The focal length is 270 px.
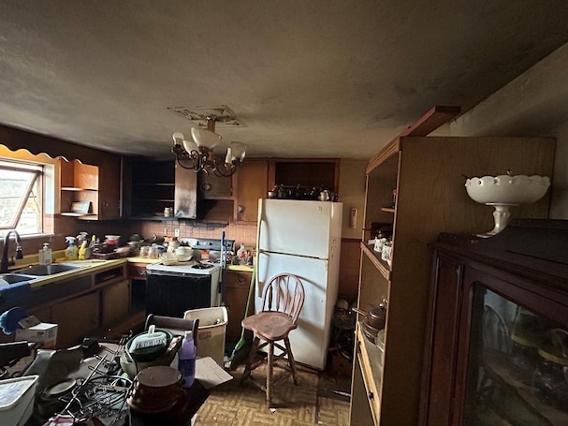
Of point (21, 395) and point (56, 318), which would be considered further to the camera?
point (56, 318)

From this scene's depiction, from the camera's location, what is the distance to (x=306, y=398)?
2195mm

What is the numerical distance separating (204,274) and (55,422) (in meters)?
1.85

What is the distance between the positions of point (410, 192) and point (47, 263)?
3276mm

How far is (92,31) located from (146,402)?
1.24 meters

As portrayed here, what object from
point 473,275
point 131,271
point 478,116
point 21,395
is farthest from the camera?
point 131,271

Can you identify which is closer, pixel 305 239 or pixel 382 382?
pixel 382 382

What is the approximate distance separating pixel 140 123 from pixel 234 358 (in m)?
2.14

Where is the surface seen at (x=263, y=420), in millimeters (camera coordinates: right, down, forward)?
(-148, 1496, 1933)

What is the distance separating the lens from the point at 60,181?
2916mm

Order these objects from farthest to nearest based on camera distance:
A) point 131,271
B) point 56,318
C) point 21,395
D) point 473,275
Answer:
point 131,271, point 56,318, point 21,395, point 473,275

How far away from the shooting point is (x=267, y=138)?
7.09 feet

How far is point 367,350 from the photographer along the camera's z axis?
1.44 meters

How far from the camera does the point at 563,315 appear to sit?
0.43 m

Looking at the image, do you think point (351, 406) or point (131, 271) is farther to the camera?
point (131, 271)

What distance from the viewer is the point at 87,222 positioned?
3.22 m

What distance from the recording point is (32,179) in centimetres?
276

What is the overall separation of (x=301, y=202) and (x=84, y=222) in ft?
8.58

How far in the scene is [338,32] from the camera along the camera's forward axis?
77 centimetres

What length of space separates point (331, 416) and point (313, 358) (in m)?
0.53

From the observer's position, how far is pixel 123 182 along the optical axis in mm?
3330

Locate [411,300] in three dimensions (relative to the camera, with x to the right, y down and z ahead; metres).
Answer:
(0.47, 0.32, 0.99)

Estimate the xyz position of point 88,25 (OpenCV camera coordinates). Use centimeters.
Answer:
(-57, -54, 79)
